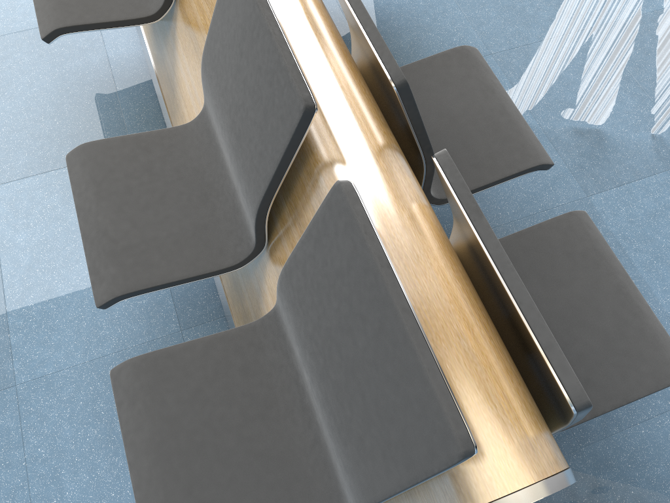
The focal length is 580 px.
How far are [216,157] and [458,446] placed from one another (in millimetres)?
1075

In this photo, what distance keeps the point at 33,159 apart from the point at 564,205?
1.90m

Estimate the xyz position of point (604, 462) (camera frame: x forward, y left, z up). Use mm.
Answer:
(1655, -768, -602)

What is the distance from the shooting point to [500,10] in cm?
252

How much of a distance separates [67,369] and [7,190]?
0.71 m

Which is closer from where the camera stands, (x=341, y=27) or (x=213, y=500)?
(x=213, y=500)

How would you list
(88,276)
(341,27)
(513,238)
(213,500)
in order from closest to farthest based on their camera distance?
(213,500) → (513,238) → (88,276) → (341,27)

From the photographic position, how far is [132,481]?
1.23 metres

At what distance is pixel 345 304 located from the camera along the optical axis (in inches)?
39.9

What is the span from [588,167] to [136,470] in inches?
71.0

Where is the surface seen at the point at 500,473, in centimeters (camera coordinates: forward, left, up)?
(88, -25, -34)

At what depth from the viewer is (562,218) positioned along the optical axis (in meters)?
1.55

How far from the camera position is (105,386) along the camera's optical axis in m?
1.71

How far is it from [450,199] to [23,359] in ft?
4.52

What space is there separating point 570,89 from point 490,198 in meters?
0.65

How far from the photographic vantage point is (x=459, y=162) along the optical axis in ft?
5.41

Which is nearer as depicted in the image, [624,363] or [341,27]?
[624,363]

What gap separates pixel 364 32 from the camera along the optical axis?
3.85ft

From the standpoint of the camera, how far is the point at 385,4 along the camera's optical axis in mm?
2511

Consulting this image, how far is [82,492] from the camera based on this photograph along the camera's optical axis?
5.16ft

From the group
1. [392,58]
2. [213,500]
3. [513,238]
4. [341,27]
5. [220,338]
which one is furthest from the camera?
[341,27]

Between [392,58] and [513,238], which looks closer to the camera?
[392,58]

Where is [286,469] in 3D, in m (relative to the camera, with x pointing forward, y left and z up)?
(1.26, 0.10, -0.47)
